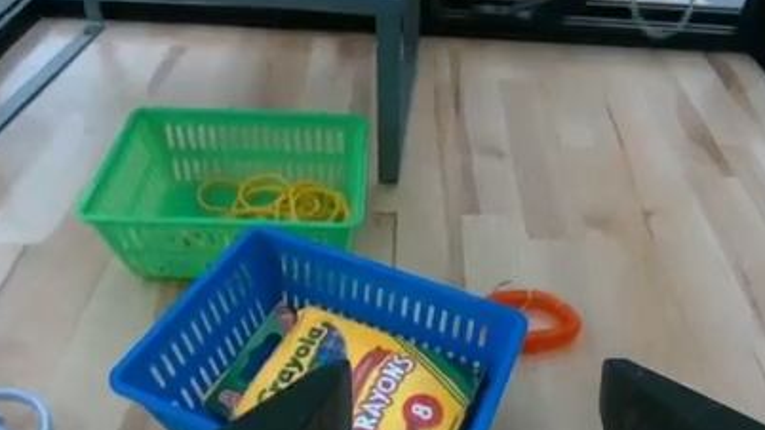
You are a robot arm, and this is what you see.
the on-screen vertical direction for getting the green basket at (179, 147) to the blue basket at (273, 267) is down
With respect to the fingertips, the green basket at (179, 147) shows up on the left side of the frame.
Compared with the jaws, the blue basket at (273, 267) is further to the left in the image.
